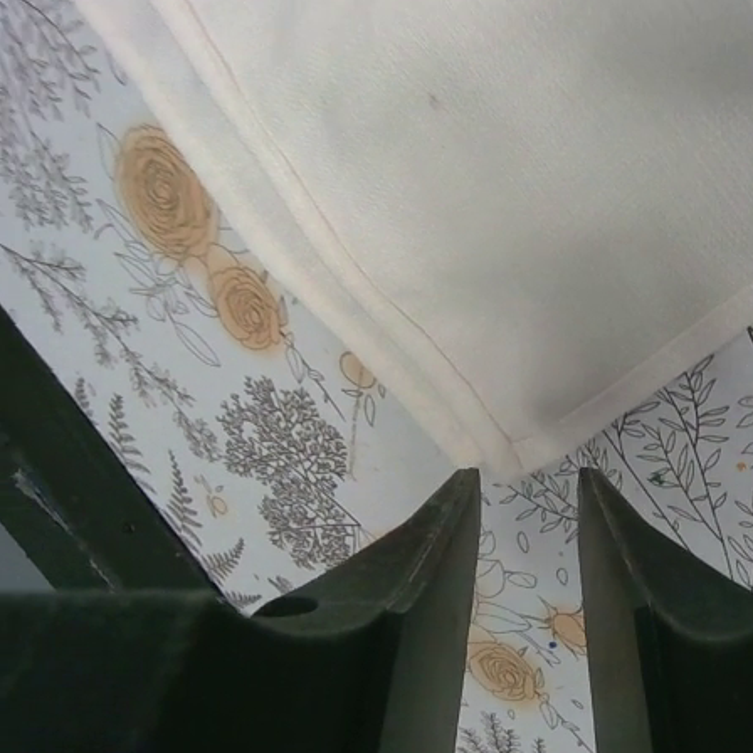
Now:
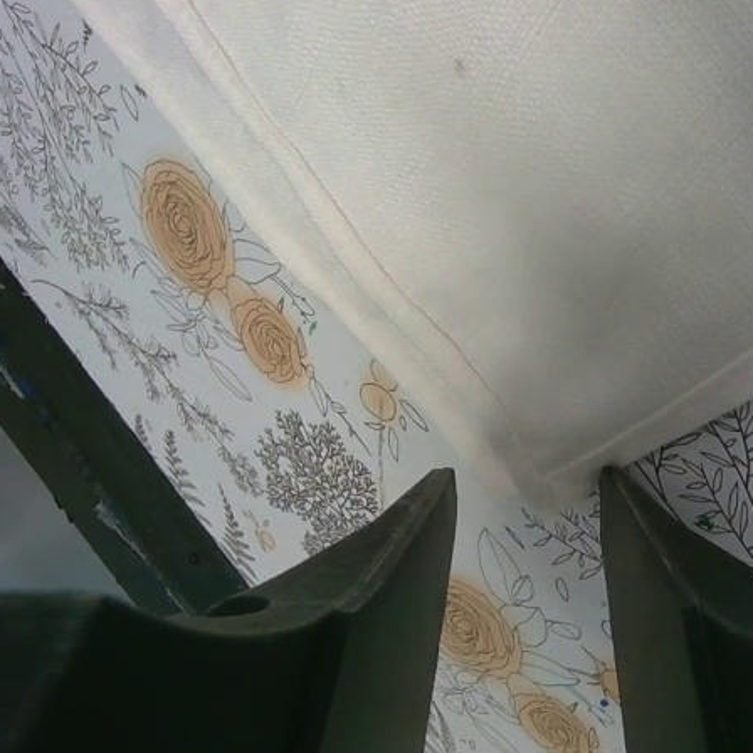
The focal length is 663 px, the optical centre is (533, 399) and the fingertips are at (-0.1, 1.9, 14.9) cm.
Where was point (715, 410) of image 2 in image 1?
[660, 381]
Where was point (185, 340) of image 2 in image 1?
[150, 304]
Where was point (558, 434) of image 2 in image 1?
[525, 409]
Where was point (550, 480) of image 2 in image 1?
[518, 449]
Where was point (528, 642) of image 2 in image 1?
[485, 593]
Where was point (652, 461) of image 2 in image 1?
[616, 426]
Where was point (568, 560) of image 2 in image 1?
[531, 515]
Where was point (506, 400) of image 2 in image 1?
[476, 382]
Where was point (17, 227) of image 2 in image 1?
out of view
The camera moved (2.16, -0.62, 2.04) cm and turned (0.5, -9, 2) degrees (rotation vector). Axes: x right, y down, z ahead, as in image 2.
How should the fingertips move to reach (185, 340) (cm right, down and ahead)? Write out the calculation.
In image 1: (150, 304)
Lens distortion: small
With the camera's turn undone = (150, 304) rotated by (-0.5, 9, -2) degrees = (276, 327)
Shift in x = 276 - 185 = 91 px
Pixels from centre = 276 - 533 = -257 px
Depth = (focal length * move right - pixels from centre * move ahead) / shift = (663 * 2.16 - (-257) * 2.04) / 91 = (1432.08 - (-524.28)) / 91 = 1956.36 / 91 = 21.5 cm
Right of the camera = (x - centre x) * depth / focal length = (185 - 533) * 21.5 / 663 = -11.3 cm
Down from the camera = (y - centre y) * depth / focal length = (340 - 399) * 21.5 / 663 = -1.9 cm
Offset = (right, down, depth) - fingertips = (-11.3, -1.9, 21.5) - (-0.1, 1.9, 14.9) = (-11.2, -3.8, 6.6) cm
Would the fingertips close on that exact spot? no
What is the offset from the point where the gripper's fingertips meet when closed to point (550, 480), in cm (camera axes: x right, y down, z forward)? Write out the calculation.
In image 1: (518, 449)
Lens distortion: small
With the camera's turn undone = (518, 449) rotated by (-0.5, 9, -2) degrees = (625, 454)
Shift in x = 625 - 550 = 75 px
Pixels from centre = 625 - 533 = 92 px
Depth = (focal length * move right - pixels from centre * move ahead) / shift = (663 * 2.16 - 92 * 2.04) / 75 = (1432.08 - 187.68) / 75 = 1244.4 / 75 = 16.6 cm
Right of the camera = (x - centre x) * depth / focal length = (550 - 533) * 16.6 / 663 = 0.4 cm
Down from the camera = (y - centre y) * depth / focal length = (480 - 399) * 16.6 / 663 = 2.0 cm
Offset = (right, down, depth) - fingertips = (0.4, 2.0, 16.6) - (-0.1, 1.9, 14.9) = (0.5, 0.1, 1.7) cm
Would the fingertips close on that exact spot? maybe
